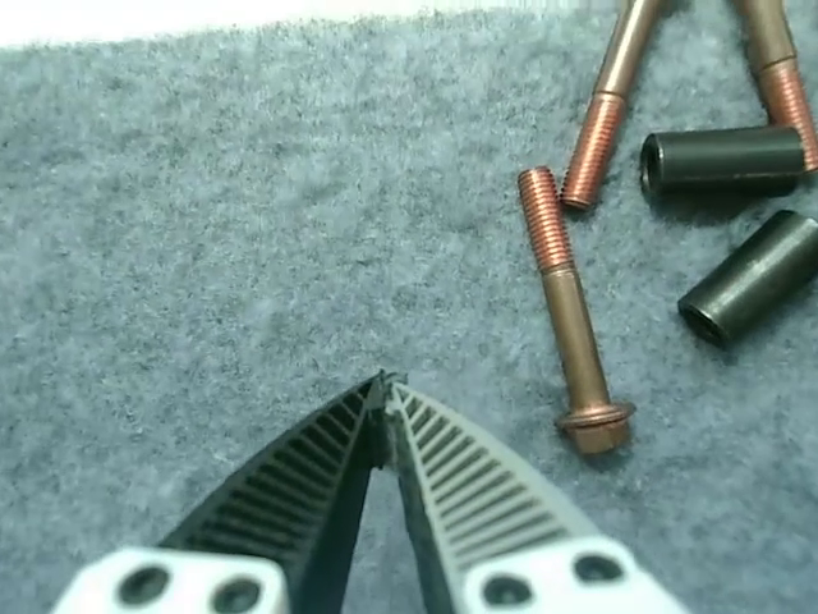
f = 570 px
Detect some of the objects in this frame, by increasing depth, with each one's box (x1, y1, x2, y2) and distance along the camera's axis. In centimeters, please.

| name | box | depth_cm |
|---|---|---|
| black metal sleeve | [677, 210, 818, 347] | 13.9 |
| black metal sleeve | [640, 127, 805, 200] | 14.1 |
| copper flange bolt | [518, 166, 634, 454] | 14.1 |
| copper flange bolt | [734, 0, 818, 173] | 14.7 |
| copper flange bolt | [561, 0, 667, 210] | 15.2 |

